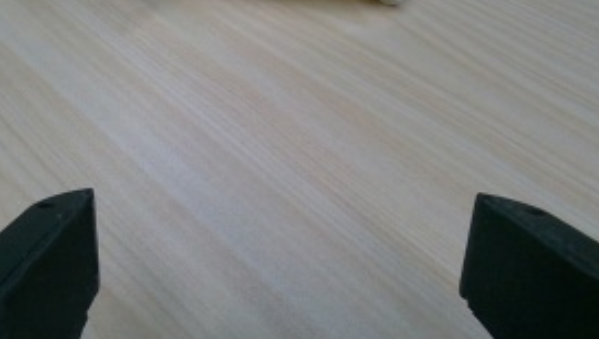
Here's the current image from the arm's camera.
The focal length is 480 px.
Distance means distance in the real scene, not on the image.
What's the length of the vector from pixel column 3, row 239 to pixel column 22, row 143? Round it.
Approximately 4 inches.
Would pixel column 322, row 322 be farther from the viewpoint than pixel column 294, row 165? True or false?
False.
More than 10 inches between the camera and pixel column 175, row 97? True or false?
False.
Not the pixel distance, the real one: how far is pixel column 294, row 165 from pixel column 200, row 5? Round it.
Approximately 4 inches.
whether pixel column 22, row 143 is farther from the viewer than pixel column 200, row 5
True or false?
False.
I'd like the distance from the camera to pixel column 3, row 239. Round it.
Approximately 3 inches.
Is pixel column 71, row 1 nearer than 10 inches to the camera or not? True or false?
True.
